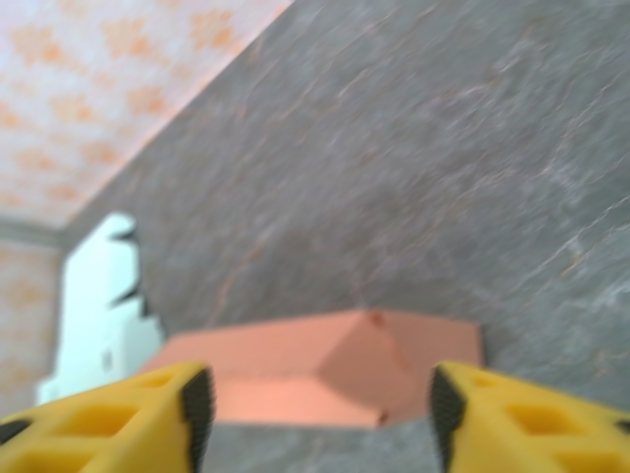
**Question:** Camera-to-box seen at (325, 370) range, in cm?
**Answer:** Around 12.6 centimetres.

